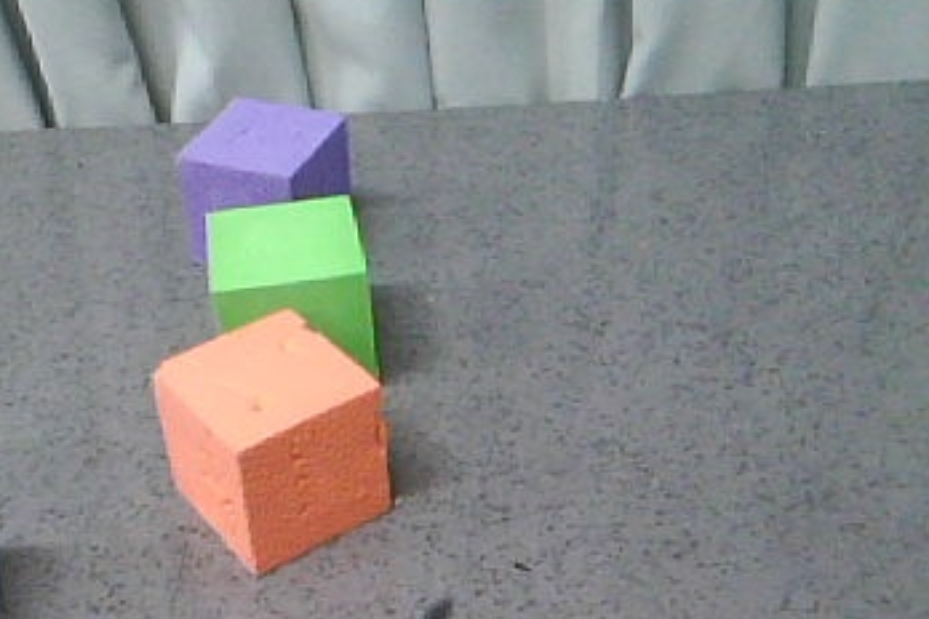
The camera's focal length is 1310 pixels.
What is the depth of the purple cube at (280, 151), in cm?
60.0
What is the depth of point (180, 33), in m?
0.731
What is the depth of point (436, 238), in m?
0.639
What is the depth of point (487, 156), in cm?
69.8
